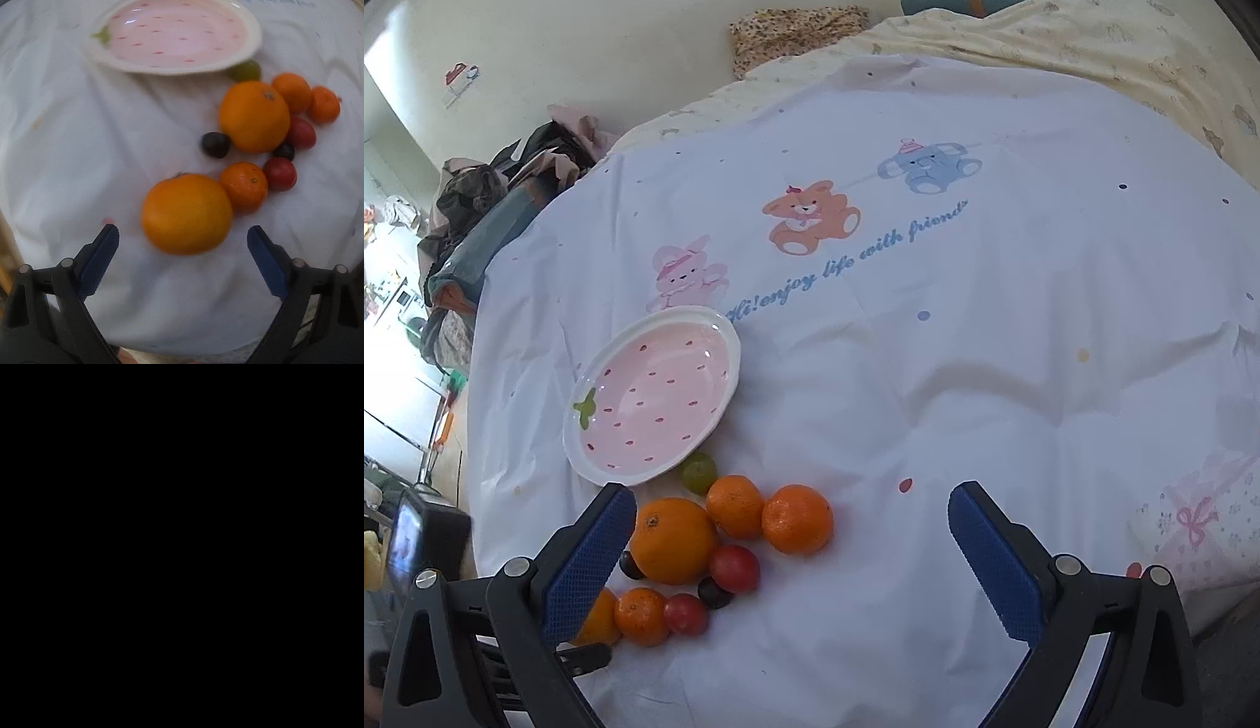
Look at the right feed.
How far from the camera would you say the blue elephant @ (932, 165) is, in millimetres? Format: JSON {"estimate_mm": 399}
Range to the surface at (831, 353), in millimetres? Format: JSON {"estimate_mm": 300}
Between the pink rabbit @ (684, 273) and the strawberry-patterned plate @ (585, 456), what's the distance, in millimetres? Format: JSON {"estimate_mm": 246}
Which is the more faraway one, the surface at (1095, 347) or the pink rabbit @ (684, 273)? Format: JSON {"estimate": "pink rabbit @ (684, 273)"}
